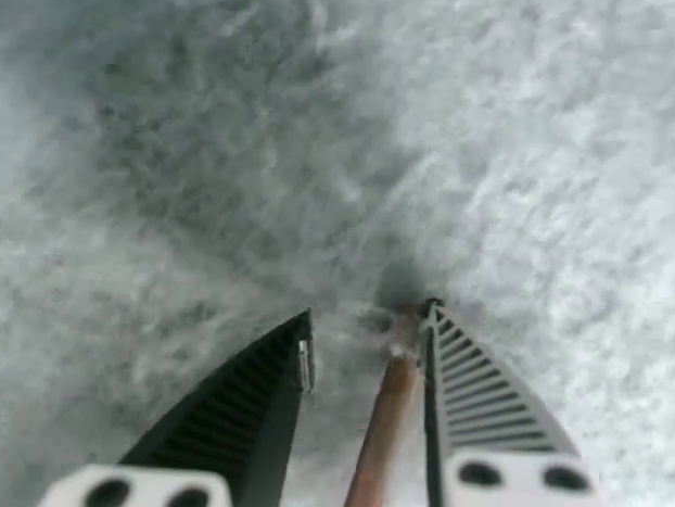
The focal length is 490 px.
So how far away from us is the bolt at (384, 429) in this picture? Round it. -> roughly 5 inches
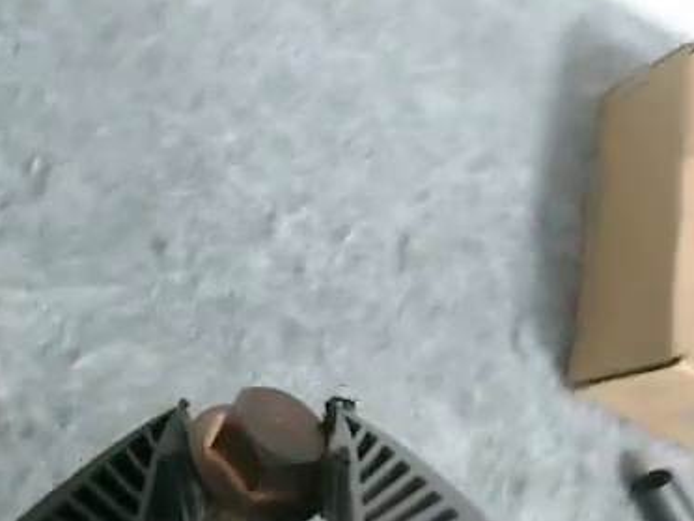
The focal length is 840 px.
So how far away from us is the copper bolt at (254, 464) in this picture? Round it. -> roughly 4 inches
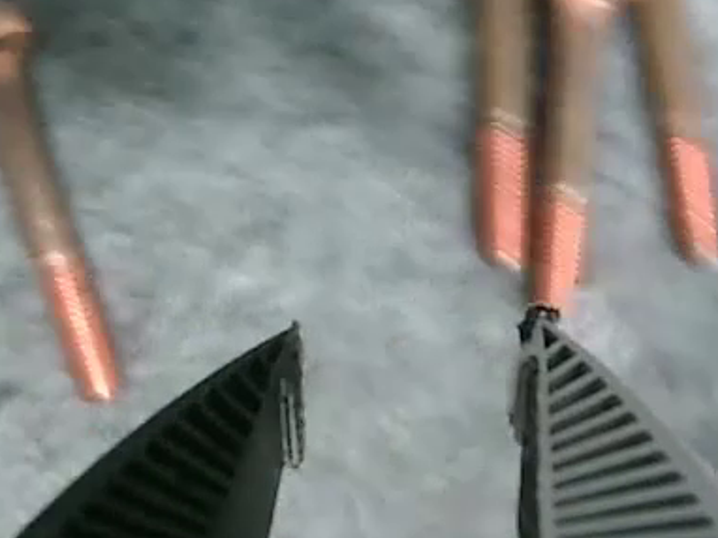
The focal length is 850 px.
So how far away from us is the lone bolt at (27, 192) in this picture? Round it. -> roughly 6 inches
